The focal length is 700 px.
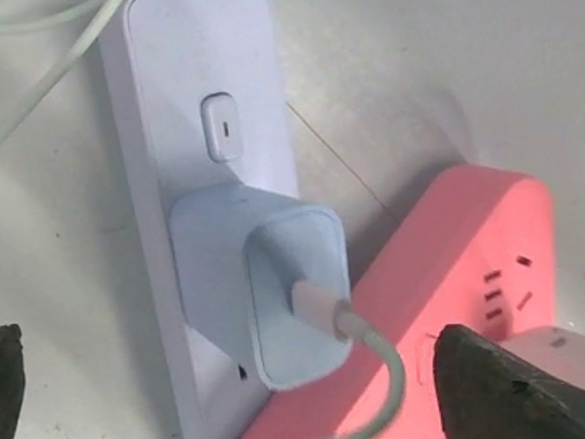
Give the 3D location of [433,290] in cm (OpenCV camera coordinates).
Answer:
(4.1, 2.1, 20.7)

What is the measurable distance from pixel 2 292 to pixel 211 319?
0.080 metres

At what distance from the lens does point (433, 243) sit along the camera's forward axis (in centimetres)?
21.7

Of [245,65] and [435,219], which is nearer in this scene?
[245,65]

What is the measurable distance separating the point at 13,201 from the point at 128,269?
0.042 meters

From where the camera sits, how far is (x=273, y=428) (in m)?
0.203

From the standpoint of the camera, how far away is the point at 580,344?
0.201 meters

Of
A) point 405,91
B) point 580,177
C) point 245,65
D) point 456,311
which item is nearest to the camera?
point 245,65

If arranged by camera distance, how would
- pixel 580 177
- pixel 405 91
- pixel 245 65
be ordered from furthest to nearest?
pixel 580 177 > pixel 405 91 > pixel 245 65

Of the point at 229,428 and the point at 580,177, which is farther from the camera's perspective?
the point at 580,177

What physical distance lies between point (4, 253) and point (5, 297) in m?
0.015

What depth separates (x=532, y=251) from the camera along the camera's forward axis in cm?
22.5

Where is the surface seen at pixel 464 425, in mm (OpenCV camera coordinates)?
(32, 38, 131)

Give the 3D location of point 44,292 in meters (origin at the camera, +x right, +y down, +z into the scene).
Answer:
(-0.081, 0.024, 0.220)

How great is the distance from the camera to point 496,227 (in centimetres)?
21.5

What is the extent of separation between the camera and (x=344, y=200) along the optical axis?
239 millimetres

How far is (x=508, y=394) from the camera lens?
0.361 feet

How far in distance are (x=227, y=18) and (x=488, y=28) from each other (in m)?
0.097

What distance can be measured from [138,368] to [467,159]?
134 millimetres

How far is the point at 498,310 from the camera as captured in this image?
222mm

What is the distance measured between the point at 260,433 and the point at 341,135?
99 mm

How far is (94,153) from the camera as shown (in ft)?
0.700

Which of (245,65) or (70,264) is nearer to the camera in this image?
(245,65)
